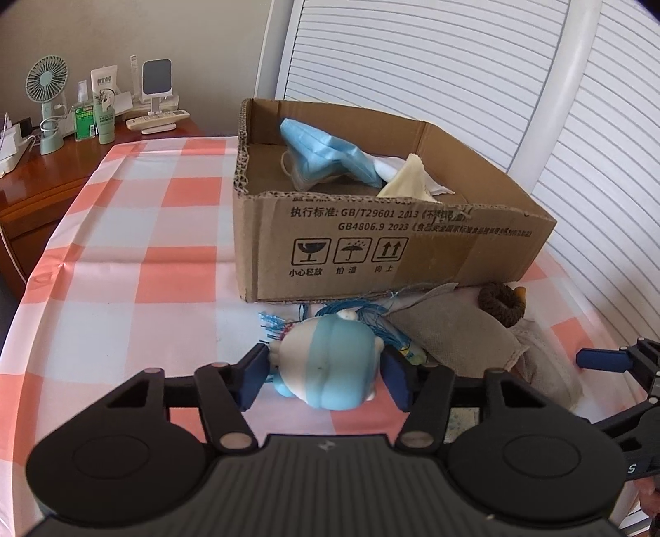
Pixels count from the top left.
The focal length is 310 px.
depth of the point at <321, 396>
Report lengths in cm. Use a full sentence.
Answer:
Relative to the camera, the point at <321, 396> sits at a depth of 12.5 cm.
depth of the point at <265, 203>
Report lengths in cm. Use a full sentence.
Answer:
Relative to the camera, the point at <265, 203> sits at a depth of 13.9 cm.
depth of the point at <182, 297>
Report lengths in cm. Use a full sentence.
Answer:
Relative to the camera, the point at <182, 297> sits at a depth of 18.3 cm.
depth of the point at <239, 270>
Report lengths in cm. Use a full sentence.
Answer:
Relative to the camera, the point at <239, 270> sits at a depth of 17.2 cm.
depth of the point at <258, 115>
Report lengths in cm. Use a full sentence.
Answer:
Relative to the camera, the point at <258, 115> sits at a depth of 32.1 cm.
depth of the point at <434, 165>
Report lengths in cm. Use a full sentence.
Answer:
Relative to the camera, the point at <434, 165> sits at a depth of 38.1 cm.
